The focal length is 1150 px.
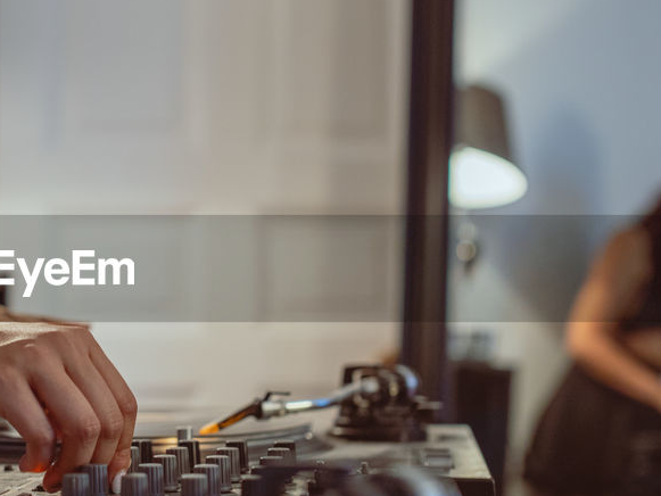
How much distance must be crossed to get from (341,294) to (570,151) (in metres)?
0.64

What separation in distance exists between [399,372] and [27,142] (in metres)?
2.04

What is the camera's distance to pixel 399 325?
268 centimetres

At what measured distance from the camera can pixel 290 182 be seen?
285cm

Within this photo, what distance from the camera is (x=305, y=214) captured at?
9.36 feet

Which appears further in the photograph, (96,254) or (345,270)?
(345,270)

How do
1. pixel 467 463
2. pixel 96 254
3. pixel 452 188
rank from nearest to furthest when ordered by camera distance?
pixel 467 463, pixel 96 254, pixel 452 188

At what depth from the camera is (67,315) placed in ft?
6.51

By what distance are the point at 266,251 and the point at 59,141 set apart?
584mm

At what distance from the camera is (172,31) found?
282cm

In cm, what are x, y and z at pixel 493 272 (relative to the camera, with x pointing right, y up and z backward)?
(36, -6, -268)

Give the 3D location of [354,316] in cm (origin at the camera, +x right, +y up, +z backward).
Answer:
(6, -17, -287)

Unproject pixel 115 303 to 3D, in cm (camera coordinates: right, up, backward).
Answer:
(-46, -12, -243)

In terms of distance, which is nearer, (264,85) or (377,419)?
(377,419)

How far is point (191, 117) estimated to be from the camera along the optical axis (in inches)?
111

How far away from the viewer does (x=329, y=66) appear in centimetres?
288

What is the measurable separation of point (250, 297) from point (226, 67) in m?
0.57

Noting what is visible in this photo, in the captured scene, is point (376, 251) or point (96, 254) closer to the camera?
point (96, 254)

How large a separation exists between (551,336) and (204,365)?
82 cm

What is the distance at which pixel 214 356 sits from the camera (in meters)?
2.79

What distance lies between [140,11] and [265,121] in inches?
16.2

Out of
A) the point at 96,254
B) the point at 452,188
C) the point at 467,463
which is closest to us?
the point at 467,463

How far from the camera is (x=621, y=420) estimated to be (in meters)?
2.70
